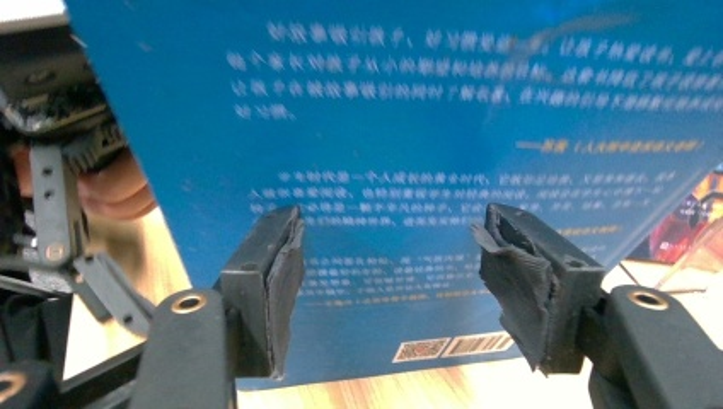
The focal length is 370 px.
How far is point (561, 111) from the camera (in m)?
0.10
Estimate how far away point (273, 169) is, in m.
0.10
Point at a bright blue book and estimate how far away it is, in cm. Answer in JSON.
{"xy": [389, 113], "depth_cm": 9.2}
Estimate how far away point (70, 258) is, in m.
0.14
